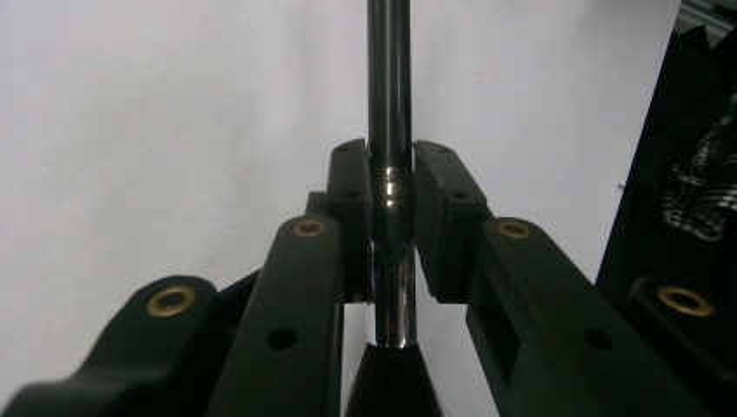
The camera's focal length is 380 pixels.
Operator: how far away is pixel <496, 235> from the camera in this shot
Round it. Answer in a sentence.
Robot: Seen from the camera, pixel <496, 235> lies at a depth of 8 cm.
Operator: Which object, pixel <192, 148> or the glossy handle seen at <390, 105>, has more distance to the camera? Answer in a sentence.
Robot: Of the two, pixel <192, 148> and the glossy handle seen at <390, 105>, the farther is pixel <192, 148>.
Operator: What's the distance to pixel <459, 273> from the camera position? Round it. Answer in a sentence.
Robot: The distance from the camera to pixel <459, 273> is 9 cm.
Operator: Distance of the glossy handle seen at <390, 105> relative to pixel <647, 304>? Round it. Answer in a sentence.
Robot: The estimated distance from the glossy handle seen at <390, 105> to pixel <647, 304> is 7 cm.
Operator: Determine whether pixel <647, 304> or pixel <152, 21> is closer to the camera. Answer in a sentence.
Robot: Looking at pixel <647, 304> and pixel <152, 21>, the camera sits closer to pixel <647, 304>.
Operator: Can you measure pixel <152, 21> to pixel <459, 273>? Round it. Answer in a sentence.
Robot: Pixel <152, 21> and pixel <459, 273> are 18 cm apart.
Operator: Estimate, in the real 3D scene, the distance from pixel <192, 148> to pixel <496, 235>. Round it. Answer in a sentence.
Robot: The estimated distance from pixel <496, 235> to pixel <192, 148> is 14 cm.
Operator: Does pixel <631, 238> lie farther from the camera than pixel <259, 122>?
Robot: Yes.
